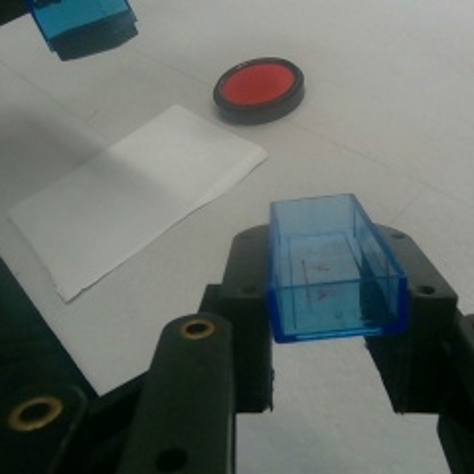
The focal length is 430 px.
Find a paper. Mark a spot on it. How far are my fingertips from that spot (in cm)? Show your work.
Where the fingertips would meet: at (313, 261), depth ≈ 11.2 cm
Paper: at (101, 212), depth ≈ 28.0 cm
Forward = object depth - fingertip depth = 28.0 - 11.2 = 16.8 cm
Right of the fingertips ≈ -12.5 cm
Down from the fingertips ≈ -2.2 cm
Distance = √(forward² + right² + down²) = √(16.8² + (-12.5)² + (-2.2)²) = 21.1 cm
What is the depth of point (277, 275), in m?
0.085
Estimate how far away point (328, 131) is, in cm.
29.1
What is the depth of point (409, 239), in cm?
9.6
